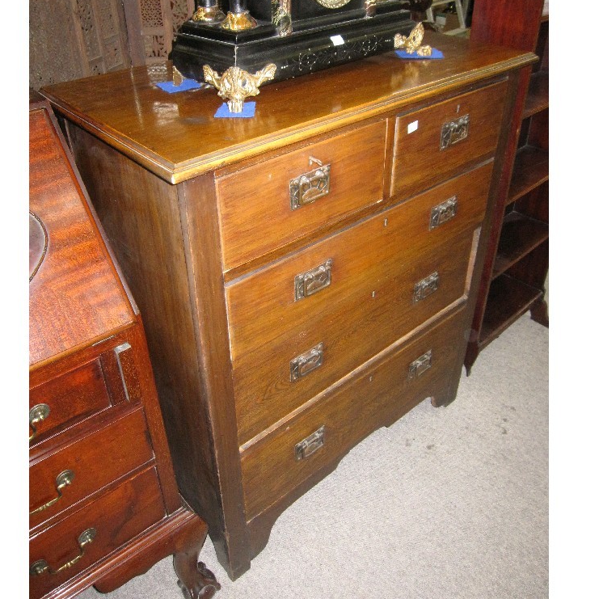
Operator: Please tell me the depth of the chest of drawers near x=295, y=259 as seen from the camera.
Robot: 5.3 feet.
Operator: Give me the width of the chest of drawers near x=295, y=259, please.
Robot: 3.6 feet.
